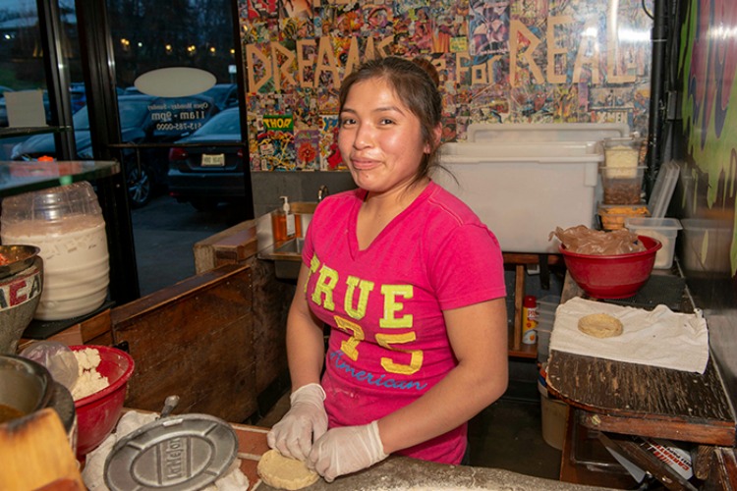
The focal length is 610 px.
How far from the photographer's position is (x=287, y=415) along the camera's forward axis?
4.96ft

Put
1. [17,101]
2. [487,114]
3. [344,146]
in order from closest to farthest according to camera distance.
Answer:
[344,146]
[487,114]
[17,101]

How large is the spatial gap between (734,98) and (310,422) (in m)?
1.34

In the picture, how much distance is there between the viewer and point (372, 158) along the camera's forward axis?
146cm

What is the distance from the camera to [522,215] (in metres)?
2.97

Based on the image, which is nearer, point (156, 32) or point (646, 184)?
point (646, 184)

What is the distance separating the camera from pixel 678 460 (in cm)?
159

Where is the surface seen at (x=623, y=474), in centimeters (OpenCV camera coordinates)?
(86, 78, 207)

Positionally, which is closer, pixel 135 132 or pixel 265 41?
pixel 265 41

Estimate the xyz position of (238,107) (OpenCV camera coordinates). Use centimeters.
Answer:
(-94, -100, 442)

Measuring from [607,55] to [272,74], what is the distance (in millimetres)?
2070

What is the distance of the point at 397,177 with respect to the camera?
1488 millimetres

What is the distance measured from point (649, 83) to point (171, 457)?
317 centimetres

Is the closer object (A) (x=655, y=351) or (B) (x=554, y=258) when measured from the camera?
(A) (x=655, y=351)

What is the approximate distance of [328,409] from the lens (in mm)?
1663

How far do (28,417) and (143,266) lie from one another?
5.60 metres

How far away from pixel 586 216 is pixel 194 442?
2159 millimetres

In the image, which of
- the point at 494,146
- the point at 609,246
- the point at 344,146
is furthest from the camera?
the point at 494,146

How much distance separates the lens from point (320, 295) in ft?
5.22

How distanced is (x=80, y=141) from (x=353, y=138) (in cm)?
407

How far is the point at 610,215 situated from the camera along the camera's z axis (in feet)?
9.29

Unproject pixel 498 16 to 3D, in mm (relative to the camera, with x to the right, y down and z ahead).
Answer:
(750, -1322, 3535)

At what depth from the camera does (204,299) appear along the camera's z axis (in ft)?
9.79
